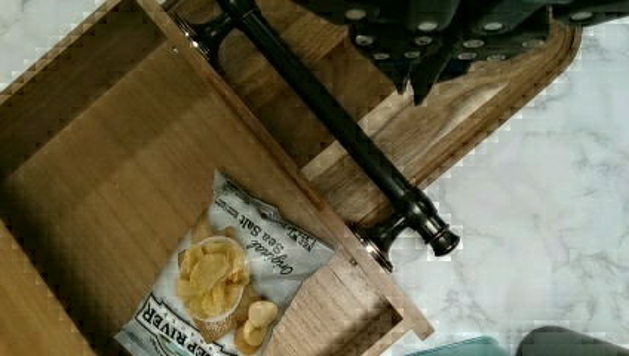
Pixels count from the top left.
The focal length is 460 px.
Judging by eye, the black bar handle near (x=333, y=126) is 379 mm from the camera.
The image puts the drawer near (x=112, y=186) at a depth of 440 mm.
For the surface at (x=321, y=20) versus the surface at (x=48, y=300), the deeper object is the surface at (x=321, y=20).
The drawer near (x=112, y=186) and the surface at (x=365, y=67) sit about 271 mm from each other.
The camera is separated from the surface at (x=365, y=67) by 452 mm.
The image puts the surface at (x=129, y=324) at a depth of 401 mm.
